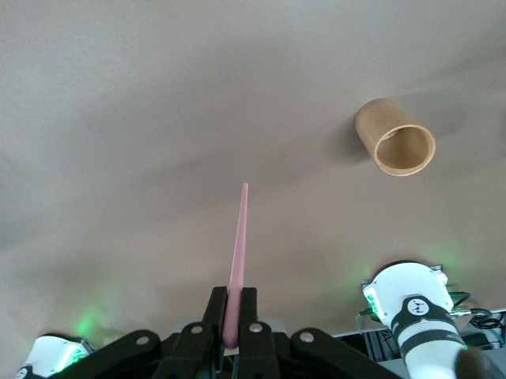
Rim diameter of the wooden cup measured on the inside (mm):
74
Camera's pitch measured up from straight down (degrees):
32
